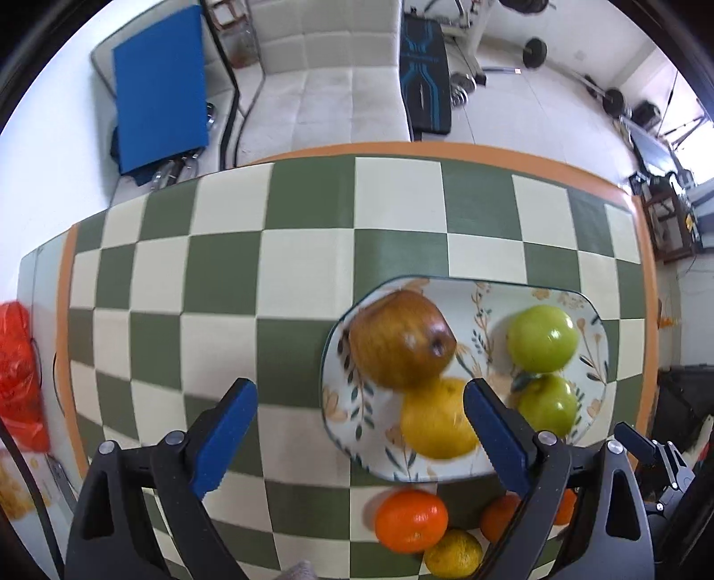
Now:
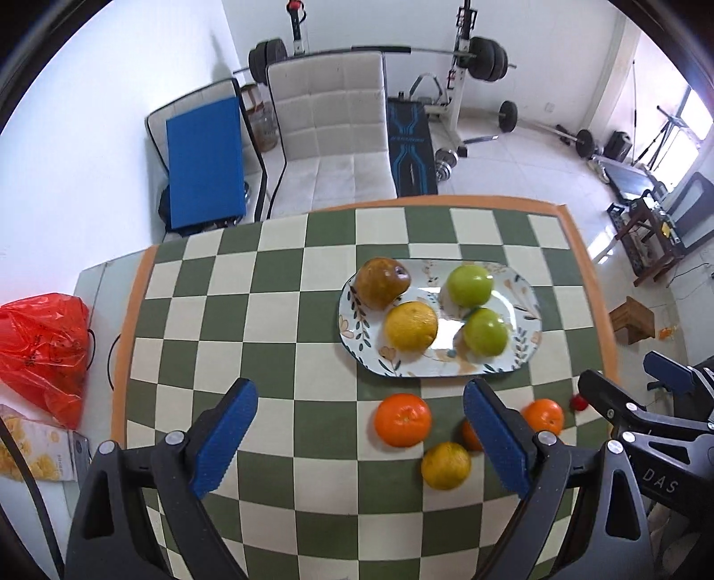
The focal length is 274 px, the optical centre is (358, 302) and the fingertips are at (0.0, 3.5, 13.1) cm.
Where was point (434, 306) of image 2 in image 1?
[479, 360]
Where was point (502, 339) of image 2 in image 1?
[569, 422]
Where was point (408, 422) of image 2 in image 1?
[419, 538]
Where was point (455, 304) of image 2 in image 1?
[511, 360]
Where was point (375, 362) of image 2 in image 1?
[380, 455]
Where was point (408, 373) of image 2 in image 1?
[427, 472]
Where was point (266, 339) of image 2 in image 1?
[213, 391]
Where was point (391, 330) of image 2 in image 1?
[415, 437]
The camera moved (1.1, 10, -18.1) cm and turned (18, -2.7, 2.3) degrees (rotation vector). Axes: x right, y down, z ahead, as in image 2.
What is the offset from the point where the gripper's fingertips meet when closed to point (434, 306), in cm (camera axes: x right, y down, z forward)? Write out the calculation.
In image 1: (479, 360)
Lens distortion: small
With the camera's turn undone = (479, 360) rotated by (-18, 2.7, -2.3) degrees = (516, 456)
Parallax in y = 456 − 306 = 150 px
Pixels from centre = 456 − 302 = 154 px
Depth = (focal length × move down − pixels from centre × move ahead) / parallax = (274 × 10 − 154 × (-18.1)) / 150 = (2740 − (-2787.4)) / 150 = 5527.4 / 150 = 36.8 cm
Right of the camera ≈ 10.5 cm
Down from the camera ≈ 0.6 cm
Offset = (right, down, depth) − fingertips = (10.5, 0.6, 36.8) − (0.0, 3.5, 13.1) = (10.5, -2.9, 23.7) cm
Between the fingers? no
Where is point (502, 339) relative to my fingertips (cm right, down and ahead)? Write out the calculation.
In image 1: (569, 422)
Lens distortion: too large to triangulate
Depth ≈ 29.4 cm
Right of the camera ≈ 17.2 cm
Down from the camera ≈ 4.4 cm
Offset = (right, down, depth) − fingertips = (17.2, 4.4, 29.4) − (0.0, 3.5, 13.1) = (17.2, 0.9, 16.3) cm
Between the fingers? no
